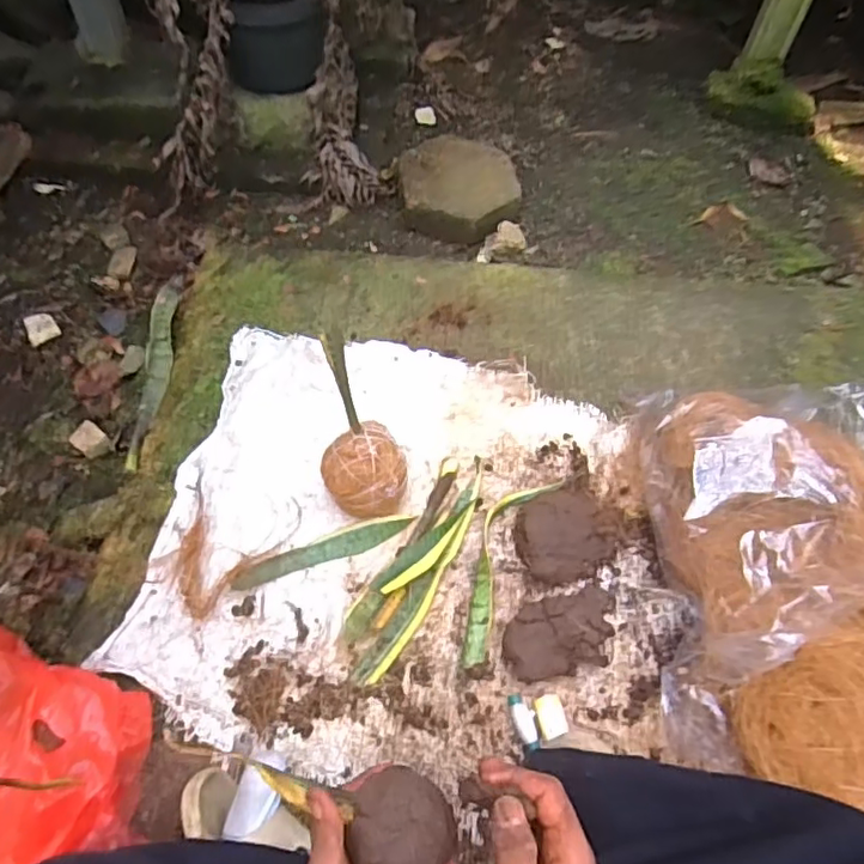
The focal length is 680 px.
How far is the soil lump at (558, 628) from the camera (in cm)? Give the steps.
Edges: (503, 632), (613, 632)
True span ~ 11.7 cm
Apparent span = 613 - 503 = 110 px
Distance from the camera = focal length * true span / apparent span = 680 * 11.7 / 110 = 72.3 cm
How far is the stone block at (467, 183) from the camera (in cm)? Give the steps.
Edges: (399, 188), (521, 188)
True span ~ 20.4 cm
Apparent span = 521 - 399 = 122 px
Distance from the camera = focal length * true span / apparent span = 680 * 20.4 / 122 = 113.7 cm
